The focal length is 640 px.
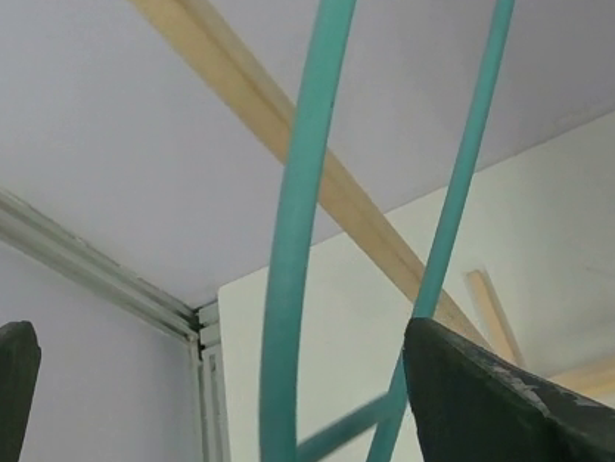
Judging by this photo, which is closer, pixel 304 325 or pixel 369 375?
pixel 369 375

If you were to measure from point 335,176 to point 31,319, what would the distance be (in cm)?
44.2

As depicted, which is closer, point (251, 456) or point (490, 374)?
point (490, 374)

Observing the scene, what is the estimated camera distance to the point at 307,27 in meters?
0.519

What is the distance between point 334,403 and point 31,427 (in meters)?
0.292

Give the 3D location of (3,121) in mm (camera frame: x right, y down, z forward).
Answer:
(-269, -97, 536)

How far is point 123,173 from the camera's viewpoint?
61.1 centimetres

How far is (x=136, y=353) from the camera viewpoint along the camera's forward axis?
71.4cm

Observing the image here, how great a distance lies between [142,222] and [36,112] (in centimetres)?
17.7

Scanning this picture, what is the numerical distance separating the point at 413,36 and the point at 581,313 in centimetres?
27.6

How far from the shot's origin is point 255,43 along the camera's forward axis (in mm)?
522

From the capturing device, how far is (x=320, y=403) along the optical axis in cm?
65.1

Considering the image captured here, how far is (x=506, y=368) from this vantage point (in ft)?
0.368

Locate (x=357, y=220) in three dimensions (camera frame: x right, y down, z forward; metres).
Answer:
(0.021, -0.004, 0.286)

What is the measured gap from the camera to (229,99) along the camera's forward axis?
21.5cm

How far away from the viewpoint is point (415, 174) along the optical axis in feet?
2.240

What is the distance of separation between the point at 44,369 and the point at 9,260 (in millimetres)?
114

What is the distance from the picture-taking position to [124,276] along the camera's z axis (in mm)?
719

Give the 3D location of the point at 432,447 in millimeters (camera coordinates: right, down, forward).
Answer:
(25, 44, 130)

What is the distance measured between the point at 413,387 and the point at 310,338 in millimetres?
560

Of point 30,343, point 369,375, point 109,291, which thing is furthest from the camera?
point 109,291

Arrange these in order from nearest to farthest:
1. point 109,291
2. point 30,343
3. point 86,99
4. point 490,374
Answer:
point 490,374
point 30,343
point 86,99
point 109,291

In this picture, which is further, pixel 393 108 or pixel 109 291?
pixel 109 291
